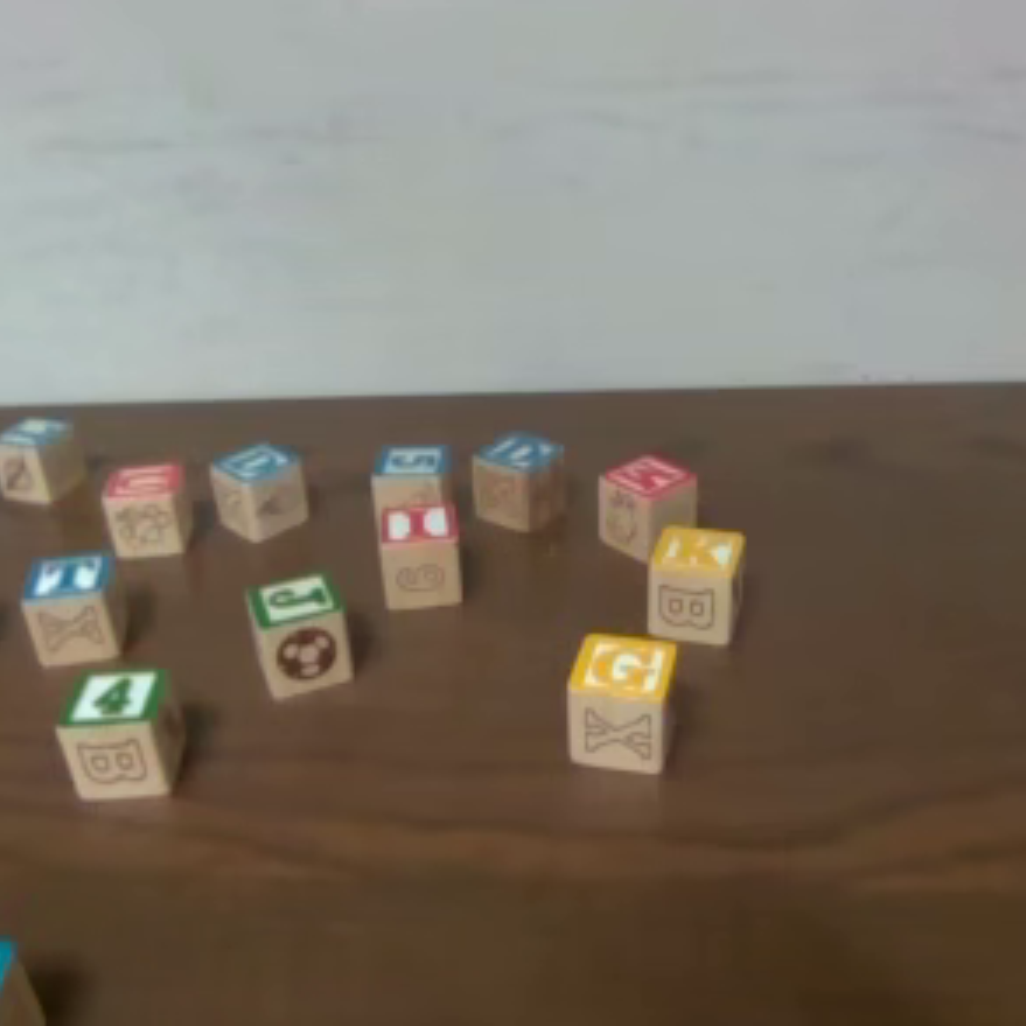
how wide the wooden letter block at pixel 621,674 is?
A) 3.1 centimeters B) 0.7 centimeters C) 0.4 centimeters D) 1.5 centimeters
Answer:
A) 3.1 centimeters
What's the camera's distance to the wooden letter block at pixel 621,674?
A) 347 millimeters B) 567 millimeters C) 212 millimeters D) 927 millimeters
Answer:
A) 347 millimeters
